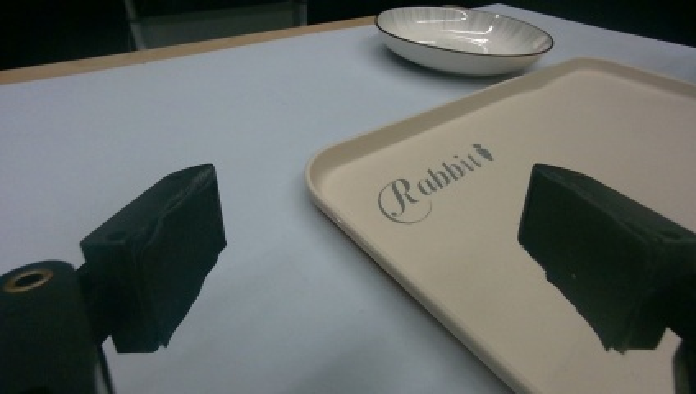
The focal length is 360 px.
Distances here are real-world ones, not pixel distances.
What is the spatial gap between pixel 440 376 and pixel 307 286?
0.061 meters

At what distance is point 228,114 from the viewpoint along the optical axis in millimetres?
260

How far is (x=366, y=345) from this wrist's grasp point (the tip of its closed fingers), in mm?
63

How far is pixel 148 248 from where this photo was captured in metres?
0.062

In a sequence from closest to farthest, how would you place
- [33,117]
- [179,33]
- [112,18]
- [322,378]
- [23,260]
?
[322,378] < [23,260] < [33,117] < [112,18] < [179,33]

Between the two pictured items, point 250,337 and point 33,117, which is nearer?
point 250,337

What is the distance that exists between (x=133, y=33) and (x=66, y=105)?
137.7 centimetres

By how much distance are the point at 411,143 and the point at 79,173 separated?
0.651 feet

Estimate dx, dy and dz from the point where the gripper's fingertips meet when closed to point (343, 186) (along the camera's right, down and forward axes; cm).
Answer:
(-0.7, -0.2, 9.3)

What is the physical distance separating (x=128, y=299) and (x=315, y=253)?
10.5 centimetres

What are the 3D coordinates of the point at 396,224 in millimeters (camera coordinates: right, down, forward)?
(24, 14, 180)

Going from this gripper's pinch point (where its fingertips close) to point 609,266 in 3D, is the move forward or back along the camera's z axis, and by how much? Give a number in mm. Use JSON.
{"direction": "back", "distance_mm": 38}

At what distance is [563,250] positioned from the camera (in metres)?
0.081

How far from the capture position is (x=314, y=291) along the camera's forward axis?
14.7 cm

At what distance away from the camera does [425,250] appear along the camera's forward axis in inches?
6.61

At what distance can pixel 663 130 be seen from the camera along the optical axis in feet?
0.932

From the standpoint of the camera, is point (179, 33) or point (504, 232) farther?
point (179, 33)

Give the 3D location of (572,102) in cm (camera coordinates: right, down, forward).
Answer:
(20.1, -8.5, 31.7)

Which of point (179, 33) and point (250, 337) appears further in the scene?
point (179, 33)

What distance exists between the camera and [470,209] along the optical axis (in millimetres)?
194

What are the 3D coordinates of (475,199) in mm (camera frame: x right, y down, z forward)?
(72, 1, 201)

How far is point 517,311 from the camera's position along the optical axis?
14.5cm

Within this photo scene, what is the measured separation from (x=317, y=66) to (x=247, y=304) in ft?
0.883

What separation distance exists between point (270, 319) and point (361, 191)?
8.9 centimetres

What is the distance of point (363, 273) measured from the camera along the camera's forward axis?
0.512 ft

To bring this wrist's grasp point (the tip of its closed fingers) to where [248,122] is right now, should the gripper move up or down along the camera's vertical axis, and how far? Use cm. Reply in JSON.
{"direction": "up", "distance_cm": 4.9}

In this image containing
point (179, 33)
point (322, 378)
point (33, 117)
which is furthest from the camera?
point (179, 33)
